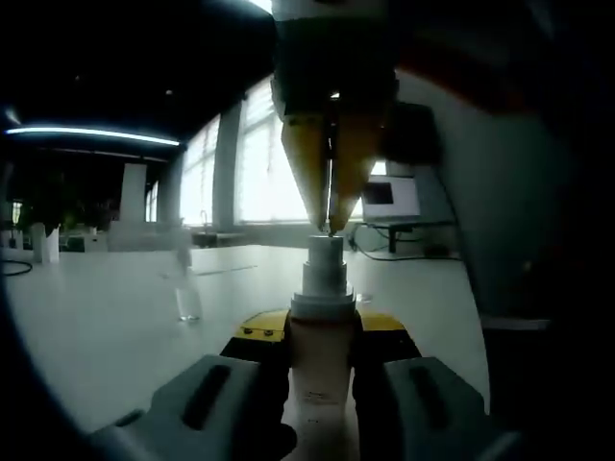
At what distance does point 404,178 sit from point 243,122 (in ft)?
7.075

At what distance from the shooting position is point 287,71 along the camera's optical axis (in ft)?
0.312

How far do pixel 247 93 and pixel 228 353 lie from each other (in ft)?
9.922

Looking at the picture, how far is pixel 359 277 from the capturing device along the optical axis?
0.460 meters

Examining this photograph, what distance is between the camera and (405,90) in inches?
44.05

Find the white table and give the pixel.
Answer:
(106,317)

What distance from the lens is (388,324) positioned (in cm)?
8.5

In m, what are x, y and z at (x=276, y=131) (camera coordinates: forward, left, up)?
(1.928, 0.382, 0.923)

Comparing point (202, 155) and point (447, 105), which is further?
point (202, 155)

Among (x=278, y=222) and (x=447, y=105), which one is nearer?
(x=447, y=105)

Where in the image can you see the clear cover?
[188,288]

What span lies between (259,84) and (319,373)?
286.9 centimetres

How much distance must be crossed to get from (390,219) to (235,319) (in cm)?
87.8

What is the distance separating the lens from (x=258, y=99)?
2.149 metres

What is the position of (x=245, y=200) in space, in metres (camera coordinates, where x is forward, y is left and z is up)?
(2.214, 0.768, 0.237)

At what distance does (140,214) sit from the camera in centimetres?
364.1

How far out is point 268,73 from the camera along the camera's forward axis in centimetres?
206.8

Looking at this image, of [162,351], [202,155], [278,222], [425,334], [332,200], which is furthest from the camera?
[202,155]

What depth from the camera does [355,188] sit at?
85mm
